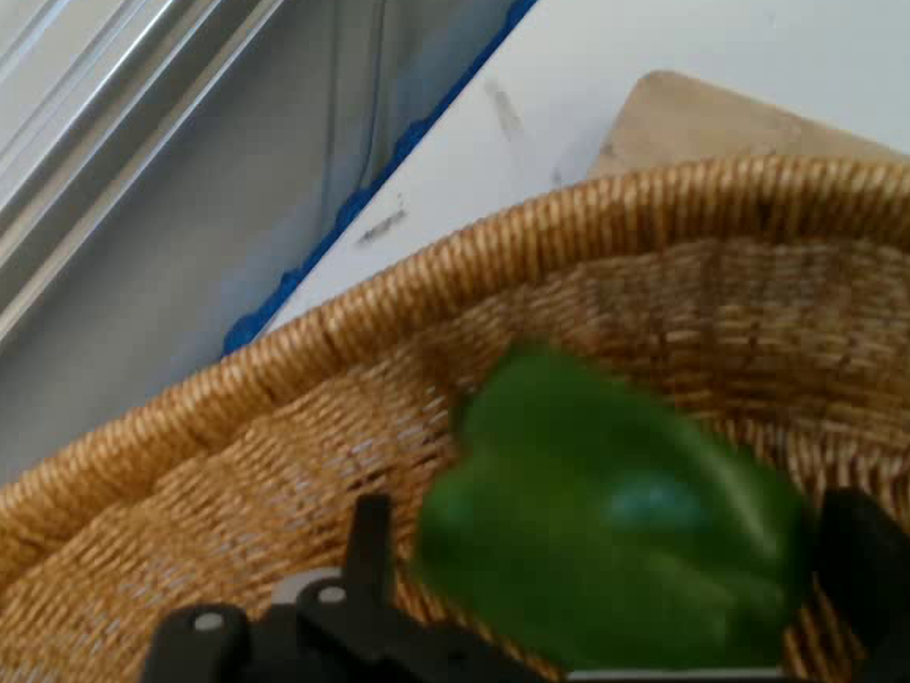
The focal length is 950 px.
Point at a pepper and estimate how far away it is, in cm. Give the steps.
Pixel: (612, 532)
Edges: (460, 458), (787, 622)
Apparent size = sqrt((787 - 460)**2 + (622 - 458)**2) = 366 px
True size ~ 7.2 cm
Depth = focal length * true size / apparent size = 950 * 7.2 / 366 = 18.7 cm
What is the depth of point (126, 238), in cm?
47.9
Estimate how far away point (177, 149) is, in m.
0.442
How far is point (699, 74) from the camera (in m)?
0.294
